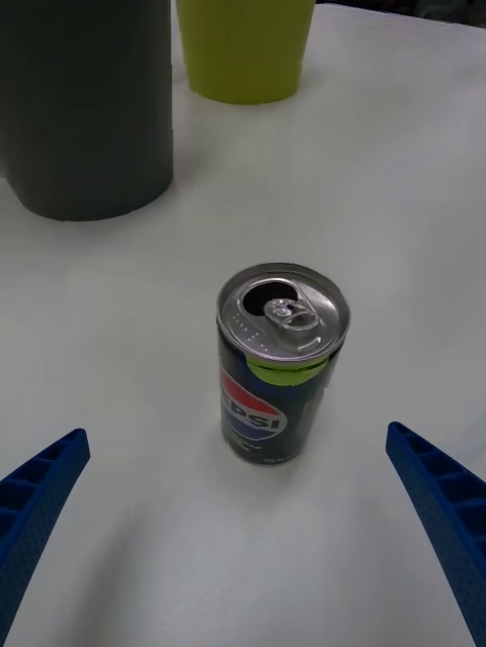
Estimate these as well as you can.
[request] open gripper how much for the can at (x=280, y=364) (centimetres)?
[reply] 4.8
